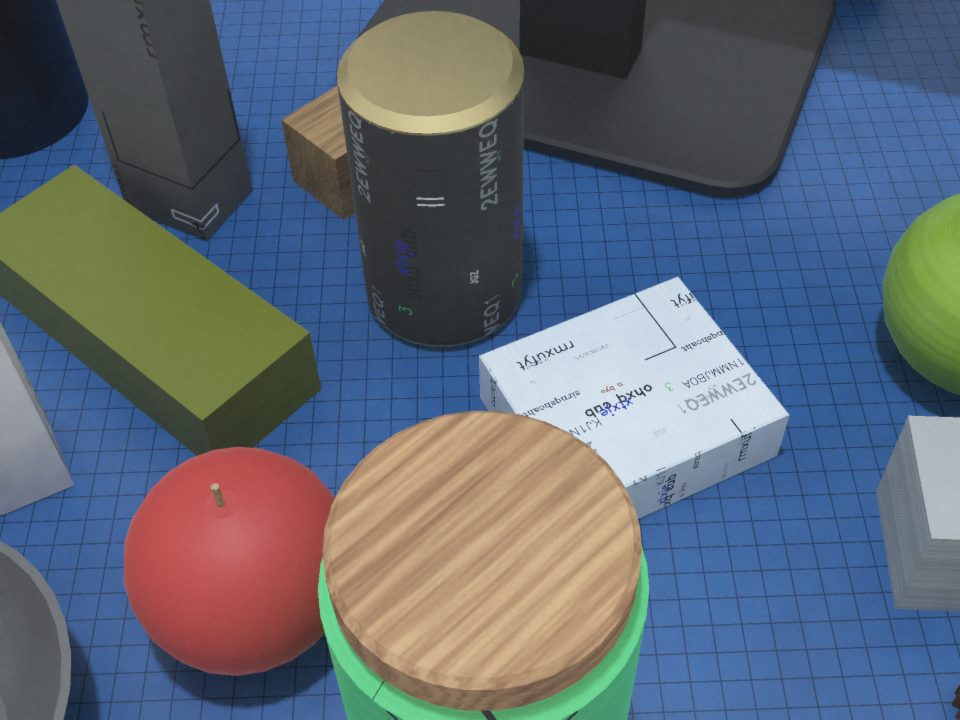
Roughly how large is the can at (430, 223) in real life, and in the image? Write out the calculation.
Real size ≈ 13.2 cm
Edges: (430, 11), (430, 345)
Apparent size = 345 - 11 = 334 px
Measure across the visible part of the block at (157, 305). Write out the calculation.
Real size ≈ 6.3 cm
Edges: (99, 376), (199, 254)
Apparent size = √((199 - 99)² + (376 - 254)²) = 158 px
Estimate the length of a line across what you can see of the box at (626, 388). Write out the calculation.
Real size ≈ 8.1 cm
Edges: (591, 311), (677, 500)
Apparent size = √((677 - 591)² + (500 - 311)²) = 208 px
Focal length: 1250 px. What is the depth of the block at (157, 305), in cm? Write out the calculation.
Depth = focal length × real size / apparent size = 1250 × 6.3 / 158 = 49.8 cm
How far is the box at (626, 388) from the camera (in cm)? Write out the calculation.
Depth = focal length × real size / apparent size = 1250 × 8.1 / 208 = 48.7 cm
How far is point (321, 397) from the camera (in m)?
0.498
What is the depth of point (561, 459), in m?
0.299
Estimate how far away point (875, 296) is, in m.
0.526
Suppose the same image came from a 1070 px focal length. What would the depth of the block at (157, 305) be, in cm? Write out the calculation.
Depth = focal length × real size / apparent size = 1070 × 6.3 / 158 = 42.7 cm
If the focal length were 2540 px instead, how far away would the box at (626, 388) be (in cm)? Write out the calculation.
Depth = focal length × real size / apparent size = 2540 × 8.1 / 208 = 98.9 cm
